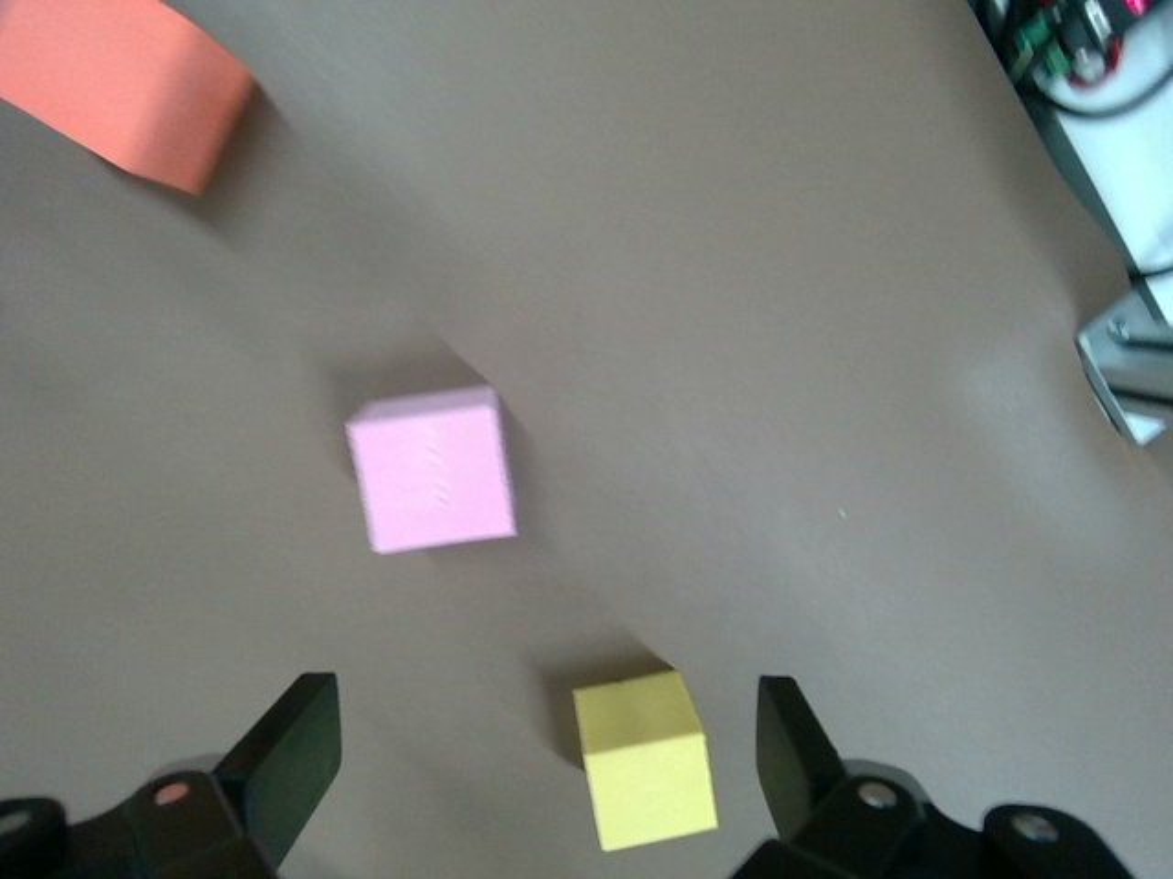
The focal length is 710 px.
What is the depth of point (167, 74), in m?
0.268
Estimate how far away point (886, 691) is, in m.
0.440
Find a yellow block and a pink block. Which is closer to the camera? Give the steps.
Yellow block: at (646, 751), depth ≈ 35.8 cm
Pink block: at (429, 449), depth ≈ 31.4 cm
Depths: 31.4 < 35.8
Answer: pink block
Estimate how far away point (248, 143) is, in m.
0.330
